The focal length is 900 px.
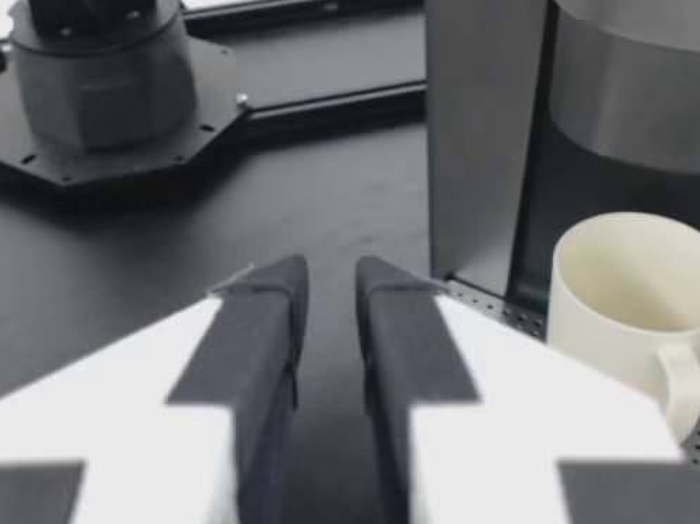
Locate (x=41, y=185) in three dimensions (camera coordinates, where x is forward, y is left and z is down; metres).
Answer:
(0.633, 0.218, -0.054)

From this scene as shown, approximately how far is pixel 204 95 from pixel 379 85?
0.14 m

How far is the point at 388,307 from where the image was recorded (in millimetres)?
98

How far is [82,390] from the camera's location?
7.4 centimetres

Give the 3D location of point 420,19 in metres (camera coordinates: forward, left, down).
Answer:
(0.818, -0.064, -0.219)

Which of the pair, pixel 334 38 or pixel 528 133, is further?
pixel 334 38

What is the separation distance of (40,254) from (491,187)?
1.026 feet

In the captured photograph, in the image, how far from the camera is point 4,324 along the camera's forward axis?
1.805 ft

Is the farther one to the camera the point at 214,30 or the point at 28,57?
the point at 214,30

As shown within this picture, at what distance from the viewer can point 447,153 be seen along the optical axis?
1.521 ft

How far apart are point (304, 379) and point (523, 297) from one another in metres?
0.13

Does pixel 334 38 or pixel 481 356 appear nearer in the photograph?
pixel 481 356

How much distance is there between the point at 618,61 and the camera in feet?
1.02

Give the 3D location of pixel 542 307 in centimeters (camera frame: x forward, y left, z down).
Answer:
(50.8, -10.8, 2.5)

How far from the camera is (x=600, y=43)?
0.31 metres

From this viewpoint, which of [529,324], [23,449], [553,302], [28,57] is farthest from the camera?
[28,57]

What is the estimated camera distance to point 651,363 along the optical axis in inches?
15.21

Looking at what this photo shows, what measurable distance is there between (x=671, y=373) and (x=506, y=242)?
0.454ft

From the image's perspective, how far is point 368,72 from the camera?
2.458 feet

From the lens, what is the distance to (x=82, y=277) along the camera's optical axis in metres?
0.58

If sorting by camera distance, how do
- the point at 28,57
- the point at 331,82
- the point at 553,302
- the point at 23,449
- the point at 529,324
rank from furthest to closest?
1. the point at 331,82
2. the point at 28,57
3. the point at 529,324
4. the point at 553,302
5. the point at 23,449

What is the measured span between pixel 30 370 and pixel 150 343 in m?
0.47

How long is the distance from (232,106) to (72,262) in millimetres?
170
